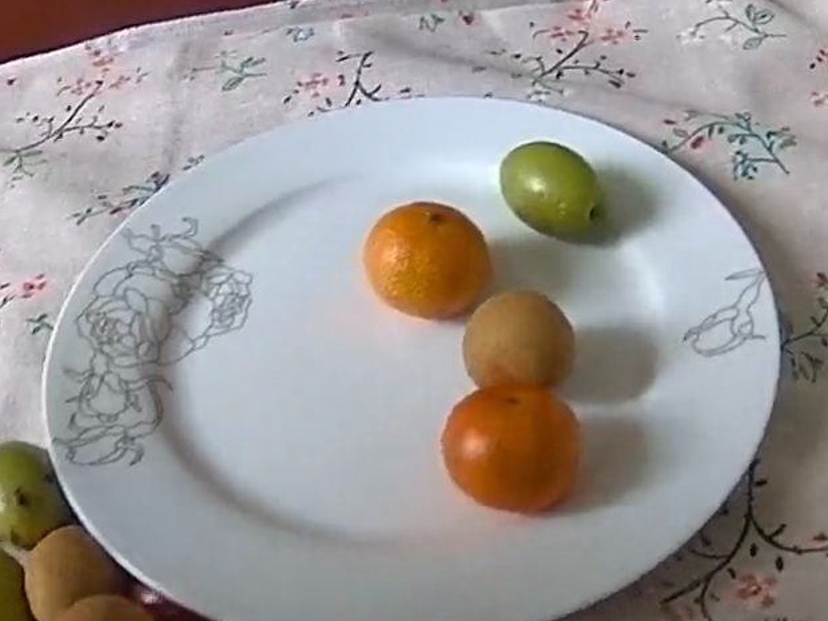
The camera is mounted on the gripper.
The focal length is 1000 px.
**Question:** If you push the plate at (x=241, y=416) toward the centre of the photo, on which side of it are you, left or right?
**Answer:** Left.

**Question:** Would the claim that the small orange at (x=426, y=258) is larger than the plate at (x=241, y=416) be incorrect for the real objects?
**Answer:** Yes.

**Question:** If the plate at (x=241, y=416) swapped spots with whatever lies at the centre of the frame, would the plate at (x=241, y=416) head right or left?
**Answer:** Right.

